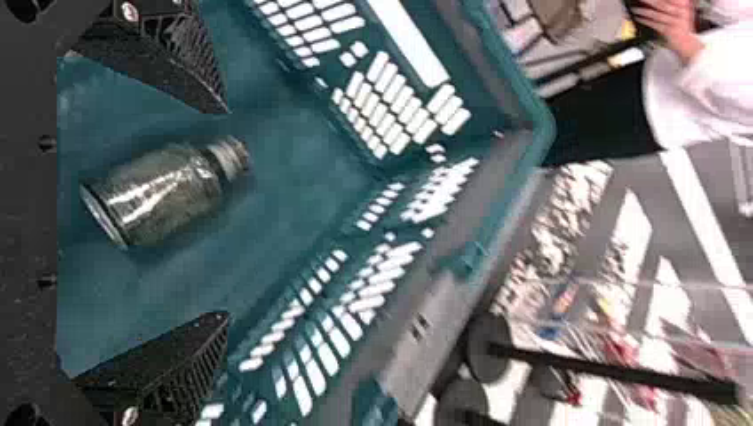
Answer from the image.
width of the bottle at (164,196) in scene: 62 mm.
